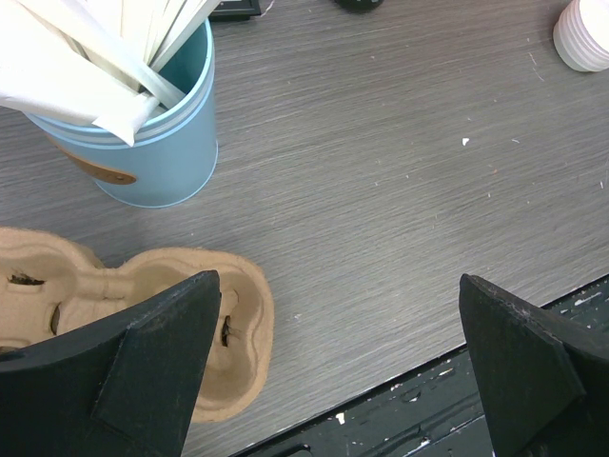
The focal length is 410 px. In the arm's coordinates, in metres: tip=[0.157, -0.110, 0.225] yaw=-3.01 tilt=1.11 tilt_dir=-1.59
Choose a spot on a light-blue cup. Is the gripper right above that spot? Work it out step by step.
Light-blue cup: pixel (162, 170)
Spot straight below the gripper: (270, 303)
Offset right in the picture: about -0.082 m
Offset up in the picture: about 0.079 m
Picture right, in the arm's axes = (cos(yaw), sin(yaw)) = (cos(-3.01), sin(-3.01)) = (-0.991, -0.131)
Picture up, in the arm's axes = (-sin(yaw), cos(yaw)) = (0.131, -0.991)
Move = offset right * picture right + offset up * picture up = -0.082 * (-0.991, -0.131) + 0.079 * (0.131, -0.991) = (0.092, -0.068) m
Goal = tip + move = (0.157, -0.110) + (0.092, -0.068) = (0.249, -0.178) m
Distance to move = sqrt(0.092^2 + (-0.068)^2) = 0.114 m
Lined up (within 0.02 m)? 0.114 >= 0.02, so no
